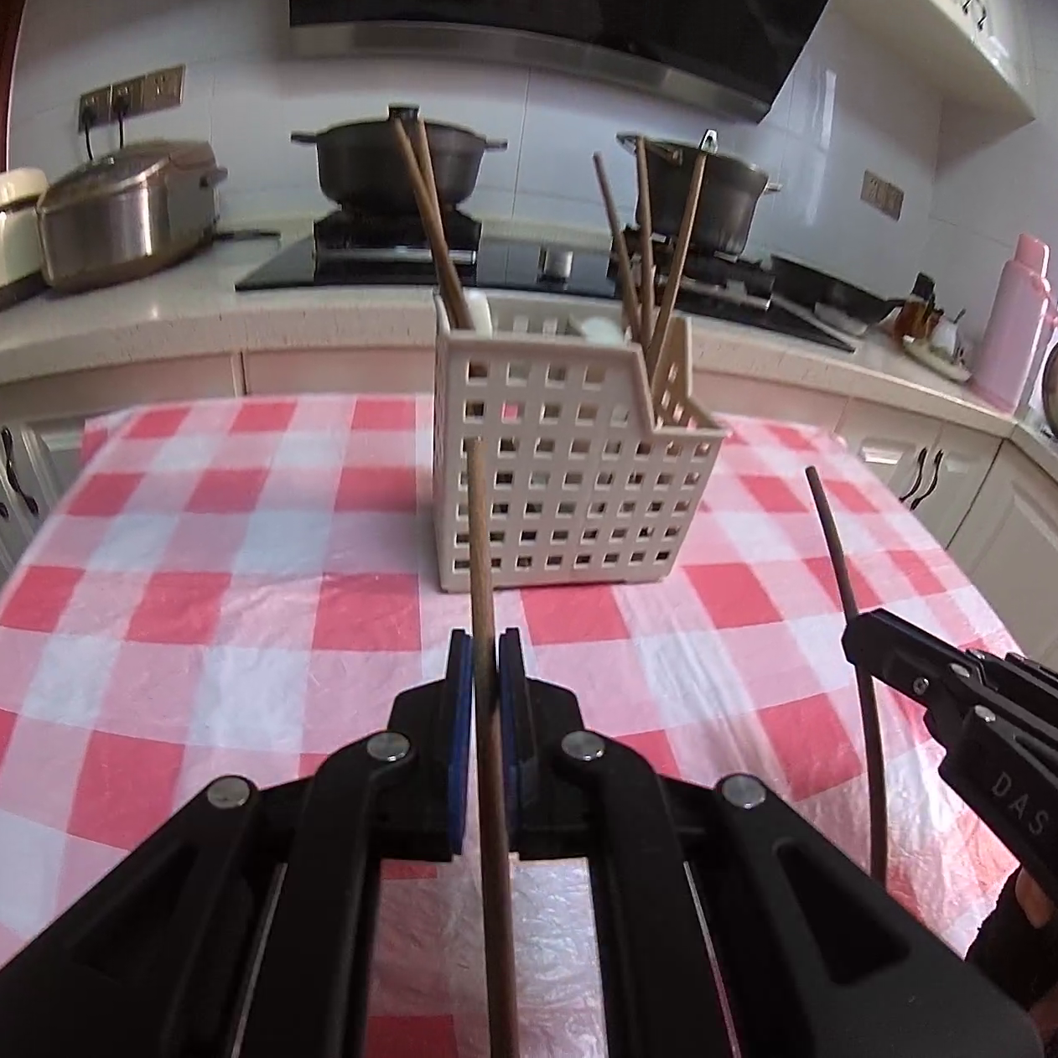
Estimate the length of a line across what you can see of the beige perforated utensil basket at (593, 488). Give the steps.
Actual size ~ 15.9 cm
Opposite edges: (577, 302), (582, 581)
Apparent size = sqrt((582 - 577)**2 + (581 - 302)**2) = 279 px
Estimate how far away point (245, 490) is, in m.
0.347
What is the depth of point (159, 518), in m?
0.312
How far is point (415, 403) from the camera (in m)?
0.474
